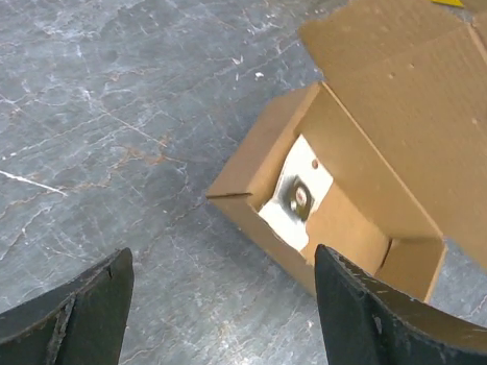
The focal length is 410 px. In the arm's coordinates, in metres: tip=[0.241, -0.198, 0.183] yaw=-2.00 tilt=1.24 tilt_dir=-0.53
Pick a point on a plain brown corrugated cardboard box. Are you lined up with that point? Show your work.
Plain brown corrugated cardboard box: pixel (427, 168)
Going straight down, the gripper lands at: (163, 311)
Error right in the picture: about 0.158 m
Error up in the picture: about 0.084 m
Picture right, in the arm's axes = (cos(yaw), sin(yaw)) = (cos(-2.00), sin(-2.00)) = (-0.416, -0.909)
Picture up, in the arm's axes = (-sin(yaw), cos(yaw)) = (0.909, -0.416)
Move = error right * picture right + error up * picture up = 0.158 * (-0.416, -0.909) + 0.084 * (0.909, -0.416) = (0.011, -0.179) m
Target = tip + move = (0.241, -0.198) + (0.011, -0.179) = (0.252, -0.377) m
Length of the move = sqrt(0.011^2 + (-0.179)^2) = 0.179 m
Lined up (within 0.02 m)? 0.179 >= 0.02, so no
